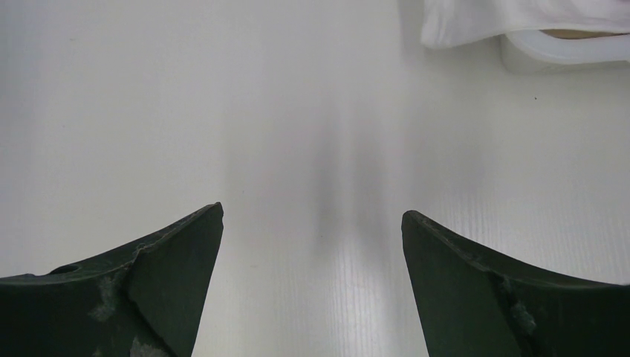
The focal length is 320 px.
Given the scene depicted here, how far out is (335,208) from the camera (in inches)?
11.82

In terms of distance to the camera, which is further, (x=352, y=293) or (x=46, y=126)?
(x=46, y=126)

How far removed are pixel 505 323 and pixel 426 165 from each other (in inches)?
9.07

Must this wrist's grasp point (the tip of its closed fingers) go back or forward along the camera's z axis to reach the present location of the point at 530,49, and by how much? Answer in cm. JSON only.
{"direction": "forward", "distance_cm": 3.2}

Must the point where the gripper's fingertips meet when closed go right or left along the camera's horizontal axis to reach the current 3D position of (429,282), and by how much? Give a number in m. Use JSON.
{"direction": "right", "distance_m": 0.043}

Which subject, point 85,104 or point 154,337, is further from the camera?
point 85,104

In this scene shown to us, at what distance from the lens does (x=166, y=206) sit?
13.40 inches

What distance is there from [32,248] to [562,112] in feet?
1.867

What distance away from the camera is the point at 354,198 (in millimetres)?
298

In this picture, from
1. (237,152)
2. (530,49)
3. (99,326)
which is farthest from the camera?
(237,152)

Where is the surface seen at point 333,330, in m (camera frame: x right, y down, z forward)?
(0.015, 0.135, 0.286)

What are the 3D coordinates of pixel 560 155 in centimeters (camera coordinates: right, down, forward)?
(20.2, -2.0, 26.4)

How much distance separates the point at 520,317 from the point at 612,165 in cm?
27.7

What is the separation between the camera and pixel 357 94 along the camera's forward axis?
1.018 feet

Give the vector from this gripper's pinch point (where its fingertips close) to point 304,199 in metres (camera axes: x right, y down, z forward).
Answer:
(-0.009, 0.002, 0.159)

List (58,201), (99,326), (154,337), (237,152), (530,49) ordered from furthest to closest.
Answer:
(58,201)
(237,152)
(530,49)
(154,337)
(99,326)

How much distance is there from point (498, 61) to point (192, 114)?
1.006 feet

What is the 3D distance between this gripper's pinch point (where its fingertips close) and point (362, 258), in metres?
0.156

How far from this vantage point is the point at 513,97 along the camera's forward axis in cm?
27.8

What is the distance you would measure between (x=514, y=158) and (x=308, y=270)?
0.674 feet

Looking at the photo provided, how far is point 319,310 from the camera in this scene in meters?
0.291

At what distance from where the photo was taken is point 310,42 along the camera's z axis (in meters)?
0.329

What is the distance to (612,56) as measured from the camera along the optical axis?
179 millimetres

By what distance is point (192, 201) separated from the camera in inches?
13.17

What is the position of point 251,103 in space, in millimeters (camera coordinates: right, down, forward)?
(-68, -80, 334)

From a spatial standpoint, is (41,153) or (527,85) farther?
(41,153)

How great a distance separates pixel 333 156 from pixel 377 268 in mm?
111
